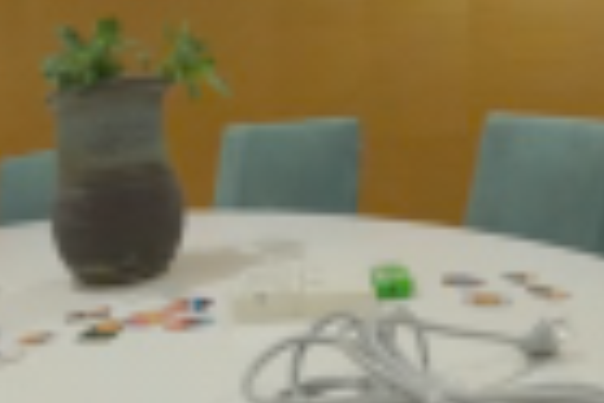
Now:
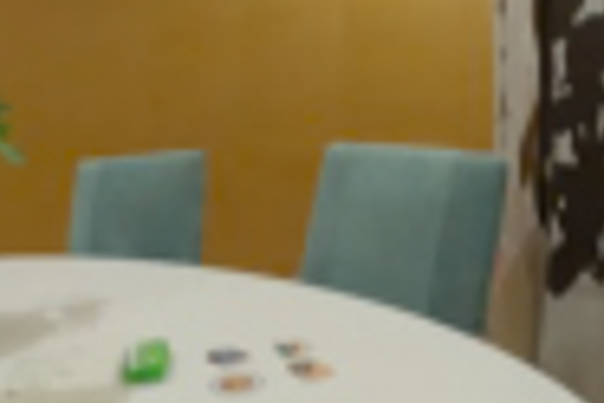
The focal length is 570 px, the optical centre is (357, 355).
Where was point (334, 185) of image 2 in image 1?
[495, 152]
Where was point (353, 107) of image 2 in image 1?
[481, 89]
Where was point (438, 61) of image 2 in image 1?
[562, 47]
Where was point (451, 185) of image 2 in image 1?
out of view
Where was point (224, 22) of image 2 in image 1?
[348, 4]
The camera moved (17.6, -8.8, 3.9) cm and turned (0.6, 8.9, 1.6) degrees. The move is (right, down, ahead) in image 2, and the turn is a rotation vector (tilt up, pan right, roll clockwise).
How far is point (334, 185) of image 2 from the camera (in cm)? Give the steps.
Same point in image 1: (495, 152)
Lens distortion: too large to triangulate
Estimated depth ~ 133.0 cm
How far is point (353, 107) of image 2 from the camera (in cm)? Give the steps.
Same point in image 1: (481, 89)
Lens distortion: too large to triangulate
Estimated depth ~ 238.0 cm
